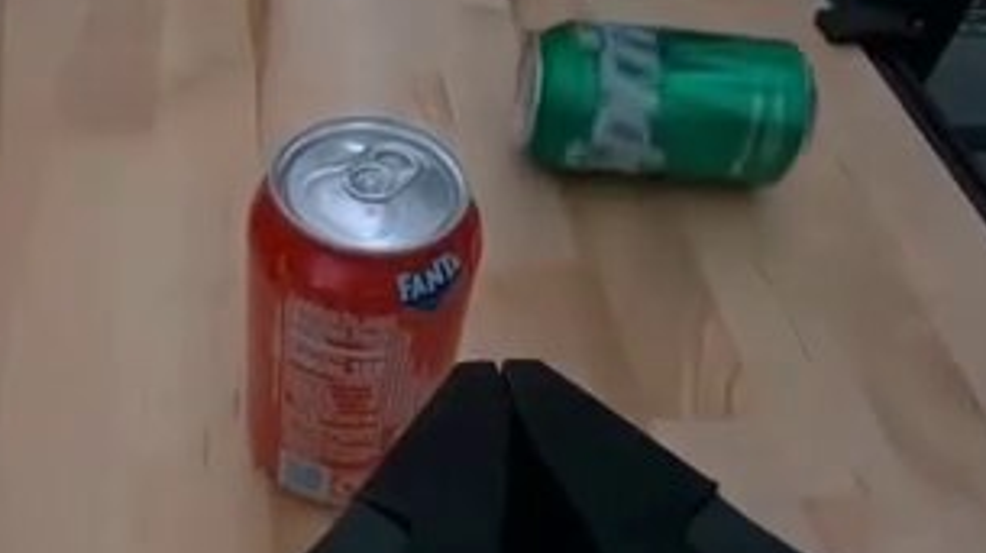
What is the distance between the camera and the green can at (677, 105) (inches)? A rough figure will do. Depth: 17 inches.
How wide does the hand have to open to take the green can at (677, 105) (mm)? 63 millimetres, roughly.
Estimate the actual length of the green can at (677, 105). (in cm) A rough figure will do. Around 12 centimetres, longest side.
